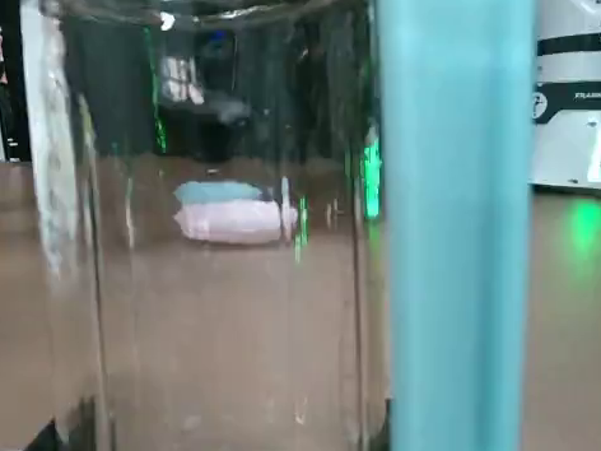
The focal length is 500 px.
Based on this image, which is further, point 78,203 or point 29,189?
point 29,189

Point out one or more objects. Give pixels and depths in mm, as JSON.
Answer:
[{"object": "jar", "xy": [224, 254], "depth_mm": 102}]

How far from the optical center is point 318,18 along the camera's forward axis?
0.079m

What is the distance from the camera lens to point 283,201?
0.102 metres

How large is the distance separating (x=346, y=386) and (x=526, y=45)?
66 mm

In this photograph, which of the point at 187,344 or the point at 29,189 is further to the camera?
the point at 29,189

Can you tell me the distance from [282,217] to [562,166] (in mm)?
704

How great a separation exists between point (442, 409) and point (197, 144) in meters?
0.065

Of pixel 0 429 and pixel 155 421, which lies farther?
pixel 0 429

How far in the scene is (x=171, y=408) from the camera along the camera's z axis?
0.081 metres

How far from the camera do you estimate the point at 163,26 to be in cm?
7.4

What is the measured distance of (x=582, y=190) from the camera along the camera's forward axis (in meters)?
0.694

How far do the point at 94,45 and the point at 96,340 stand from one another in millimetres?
50

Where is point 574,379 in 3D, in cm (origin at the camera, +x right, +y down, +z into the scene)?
(13.3, 7.5, 24.5)

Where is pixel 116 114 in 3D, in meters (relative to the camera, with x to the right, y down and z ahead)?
(-0.030, -0.018, 0.079)

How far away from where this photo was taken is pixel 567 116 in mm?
692

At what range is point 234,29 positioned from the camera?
0.248 ft

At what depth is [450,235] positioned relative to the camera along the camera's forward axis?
74mm
